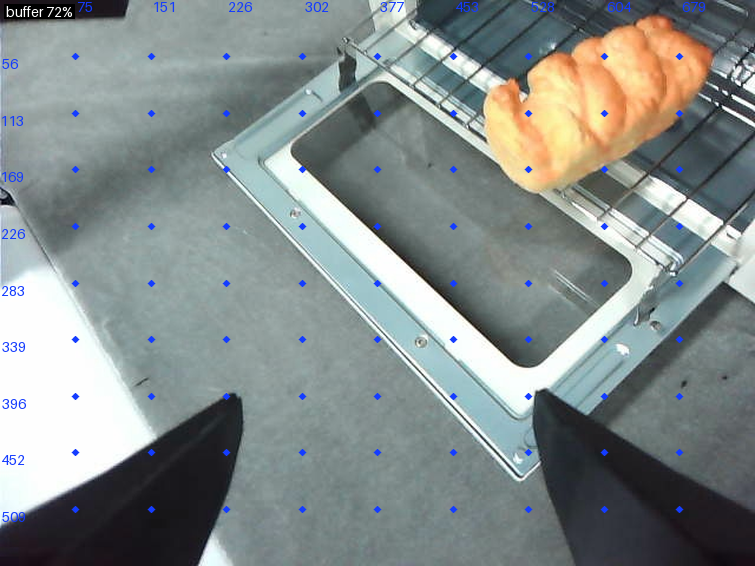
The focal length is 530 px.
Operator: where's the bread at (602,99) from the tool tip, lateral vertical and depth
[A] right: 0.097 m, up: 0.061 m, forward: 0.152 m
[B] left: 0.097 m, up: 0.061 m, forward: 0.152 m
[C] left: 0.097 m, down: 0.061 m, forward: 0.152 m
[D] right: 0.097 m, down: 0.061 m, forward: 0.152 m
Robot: [A] right: 0.097 m, up: 0.061 m, forward: 0.152 m
